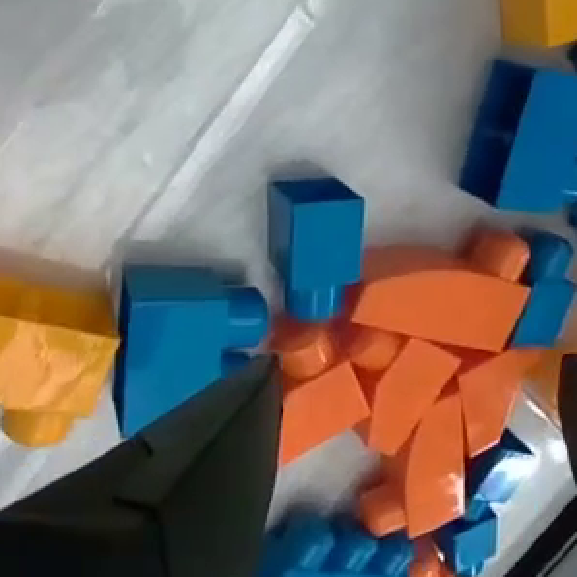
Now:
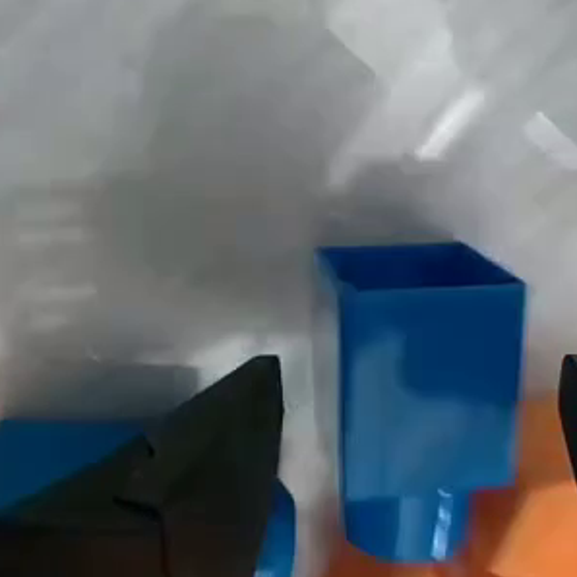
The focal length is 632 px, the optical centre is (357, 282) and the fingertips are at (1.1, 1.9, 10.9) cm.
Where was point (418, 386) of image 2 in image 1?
[320, 243]
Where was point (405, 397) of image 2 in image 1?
[314, 247]
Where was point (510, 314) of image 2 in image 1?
[358, 212]
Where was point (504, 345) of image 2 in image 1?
[356, 225]
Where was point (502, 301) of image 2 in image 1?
[354, 206]
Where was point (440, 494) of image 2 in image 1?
[330, 287]
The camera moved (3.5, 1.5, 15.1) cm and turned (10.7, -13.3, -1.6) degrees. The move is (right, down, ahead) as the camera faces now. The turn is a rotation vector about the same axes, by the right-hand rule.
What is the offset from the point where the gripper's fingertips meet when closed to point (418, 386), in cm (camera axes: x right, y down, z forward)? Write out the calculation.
Same point in image 1: (320, 243)
Lens distortion: small
Corrected for the turn = (320, 243) rotated by (-10.7, 13.3, 1.6) degrees = (468, 363)
Shift in x = 468 - 418 = 50 px
Pixels from centre = 468 - 357 = 111 px
Depth = (focal length × move right - pixels from centre × move ahead) / shift = (632 × 3.5 - 111 × 15.1) / 50 = (2212 - 1676.1) / 50 = 535.9 / 50 = 10.7 cm
Right of the camera = (x - centre x) × depth / focal length = (418 - 357) × 10.7 / 632 = 1.0 cm
Down from the camera = (y - centre y) × depth / focal length = (386 - 282) × 10.7 / 632 = 1.8 cm
From the fingertips = (right, down, depth) - fingertips = (1.0, 1.8, 10.7) - (1.1, 1.9, 10.9) = (-0.1, -0.1, -0.2) cm
Is that point where the fingertips would close? yes
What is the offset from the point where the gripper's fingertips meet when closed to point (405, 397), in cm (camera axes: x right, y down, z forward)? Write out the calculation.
Same point in image 1: (314, 247)
Lens distortion: small
Corrected for the turn = (314, 247) rotated by (-10.7, 13.3, 1.6) degrees = (462, 367)
Shift in x = 462 - 405 = 57 px
Pixels from centre = 462 - 357 = 105 px
Depth = (focal length × move right - pixels from centre × move ahead) / shift = (632 × 3.5 - 105 × 15.1) / 57 = (2212 - 1585.5) / 57 = 626.5 / 57 = 11.0 cm
Right of the camera = (x - centre x) × depth / focal length = (405 - 357) × 11.0 / 632 = 0.8 cm
Down from the camera = (y - centre y) × depth / focal length = (397 - 282) × 11.0 / 632 = 2.0 cm
From the fingertips = (right, down, depth) - fingertips = (0.8, 2.0, 11.0) - (1.1, 1.9, 10.9) = (-0.3, 0.1, 0.1) cm
Is that point where the fingertips would close? yes
